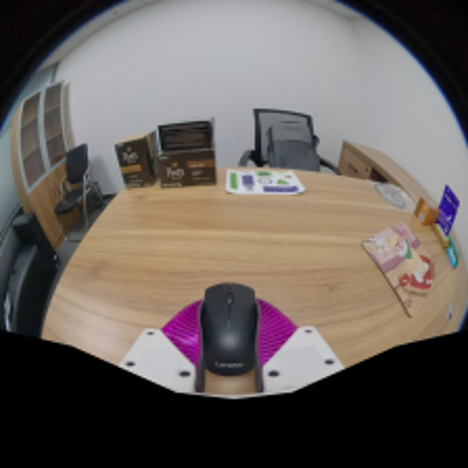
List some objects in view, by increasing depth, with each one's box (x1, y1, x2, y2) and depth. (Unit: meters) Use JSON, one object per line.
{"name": "dark brown box", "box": [115, 132, 159, 188], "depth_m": 0.398}
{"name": "dark brown box", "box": [157, 148, 217, 188], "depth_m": 0.416}
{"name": "white paper sheet", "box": [226, 169, 305, 194], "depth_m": 0.474}
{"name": "black office chair", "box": [238, 109, 341, 176], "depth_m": 0.978}
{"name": "black backpack", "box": [267, 121, 320, 171], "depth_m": 0.980}

